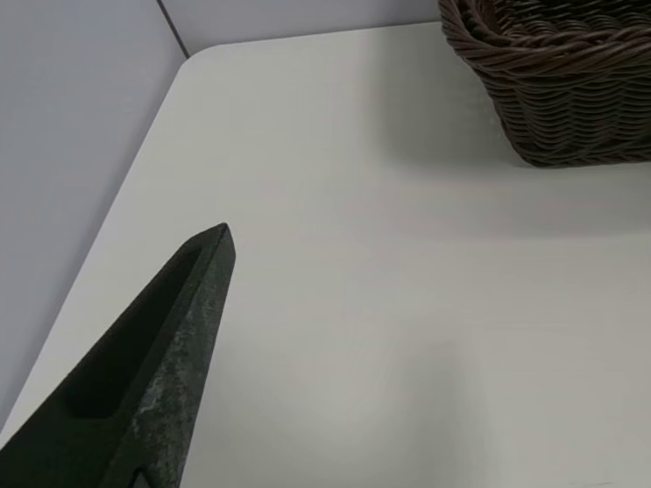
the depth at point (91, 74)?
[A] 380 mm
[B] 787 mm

[A] 380 mm

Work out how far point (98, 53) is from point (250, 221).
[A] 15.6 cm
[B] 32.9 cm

[A] 15.6 cm

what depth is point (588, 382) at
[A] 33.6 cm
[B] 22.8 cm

[B] 22.8 cm

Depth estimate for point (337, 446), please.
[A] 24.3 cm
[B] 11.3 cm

[A] 24.3 cm

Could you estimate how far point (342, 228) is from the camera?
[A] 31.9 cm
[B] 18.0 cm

[A] 31.9 cm

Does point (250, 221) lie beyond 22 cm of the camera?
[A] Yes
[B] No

[A] Yes

